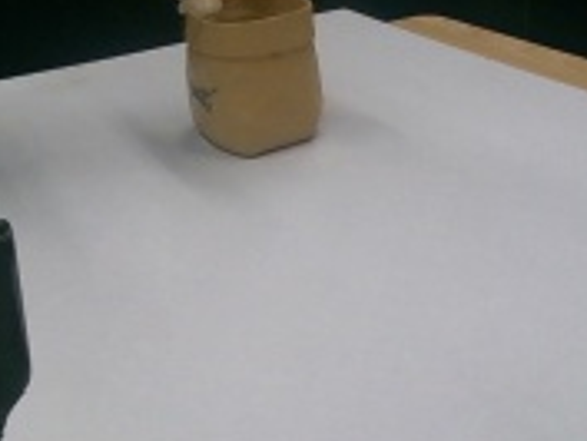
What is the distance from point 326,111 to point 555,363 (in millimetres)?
254

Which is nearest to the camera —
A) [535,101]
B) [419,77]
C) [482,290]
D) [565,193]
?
[482,290]

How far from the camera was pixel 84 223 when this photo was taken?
351mm

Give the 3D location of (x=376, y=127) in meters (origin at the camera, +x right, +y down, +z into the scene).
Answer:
(0.050, -0.056, 0.431)

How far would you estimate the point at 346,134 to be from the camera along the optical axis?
0.427 m

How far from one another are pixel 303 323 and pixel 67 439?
9.2 centimetres

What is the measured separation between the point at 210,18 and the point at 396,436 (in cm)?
27.1

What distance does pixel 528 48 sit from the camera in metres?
0.613

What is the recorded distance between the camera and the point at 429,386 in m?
0.240

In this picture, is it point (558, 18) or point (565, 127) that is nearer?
point (565, 127)

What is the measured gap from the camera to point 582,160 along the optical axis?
376 millimetres

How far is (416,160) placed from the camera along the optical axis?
15.30 inches

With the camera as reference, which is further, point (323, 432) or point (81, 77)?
point (81, 77)

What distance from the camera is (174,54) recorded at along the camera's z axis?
58.8 centimetres

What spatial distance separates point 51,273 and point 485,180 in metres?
0.212

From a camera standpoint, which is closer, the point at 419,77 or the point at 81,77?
the point at 419,77

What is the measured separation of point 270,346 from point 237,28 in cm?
17.9

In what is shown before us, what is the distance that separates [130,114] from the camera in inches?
18.64

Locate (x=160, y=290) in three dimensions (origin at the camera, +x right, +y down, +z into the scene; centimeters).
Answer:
(-5.4, 2.8, 29.9)

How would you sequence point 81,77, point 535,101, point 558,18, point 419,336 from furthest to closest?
1. point 558,18
2. point 81,77
3. point 535,101
4. point 419,336

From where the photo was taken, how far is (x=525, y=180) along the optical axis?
14.19 inches

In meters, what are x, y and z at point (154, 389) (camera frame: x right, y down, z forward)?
(-0.047, 0.057, 0.247)

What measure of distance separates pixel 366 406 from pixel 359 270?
78mm
